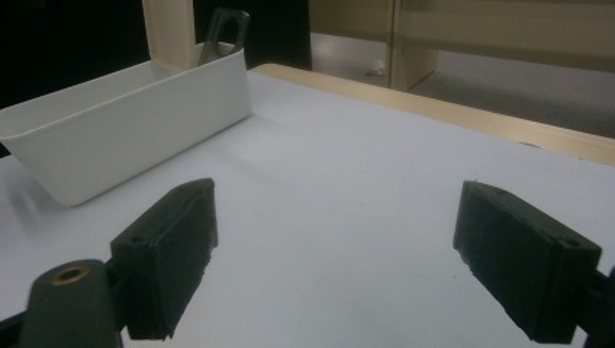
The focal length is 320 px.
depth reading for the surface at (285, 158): 37.3 cm.
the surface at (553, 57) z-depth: 131.5 cm.
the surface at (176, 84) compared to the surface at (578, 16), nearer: The surface at (176, 84).
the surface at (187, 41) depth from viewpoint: 39.1 cm.
